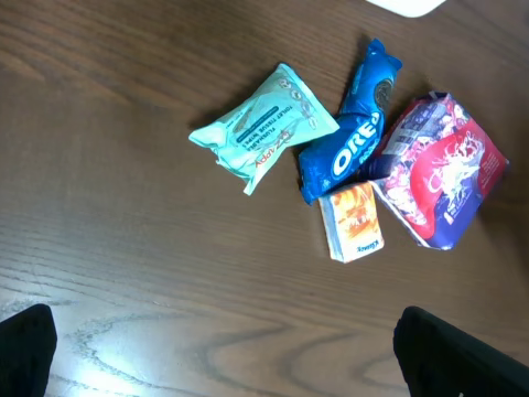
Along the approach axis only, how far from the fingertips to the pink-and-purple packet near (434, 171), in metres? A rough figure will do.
About 0.26 metres, forward only.
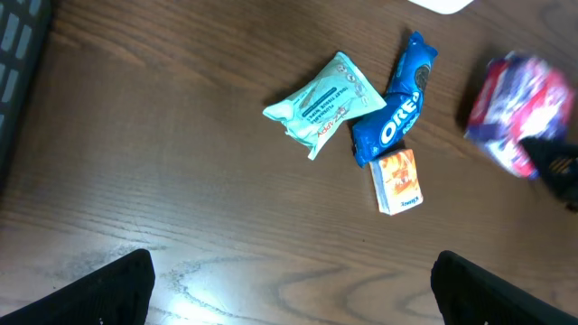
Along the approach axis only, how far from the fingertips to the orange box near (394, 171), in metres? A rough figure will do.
About 0.25 metres, forward only.
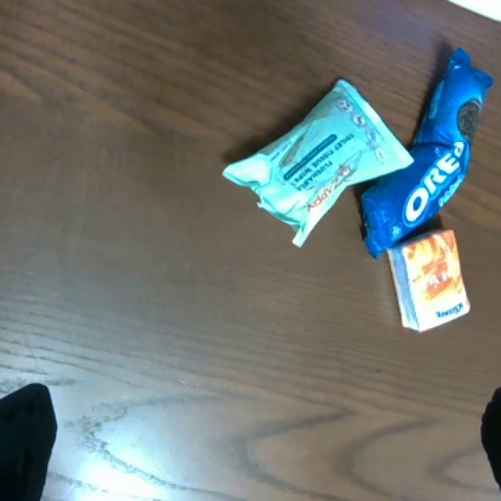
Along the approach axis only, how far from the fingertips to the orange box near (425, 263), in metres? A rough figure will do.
About 0.25 metres, forward only.
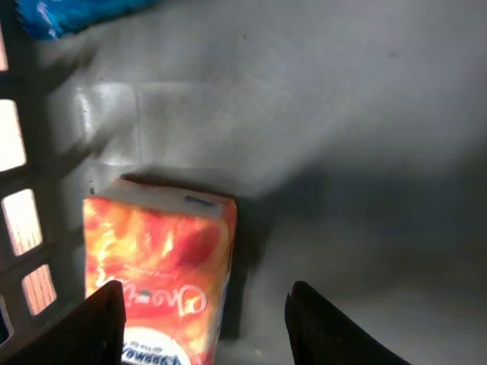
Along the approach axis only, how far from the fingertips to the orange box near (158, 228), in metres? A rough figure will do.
About 0.02 metres, forward only.
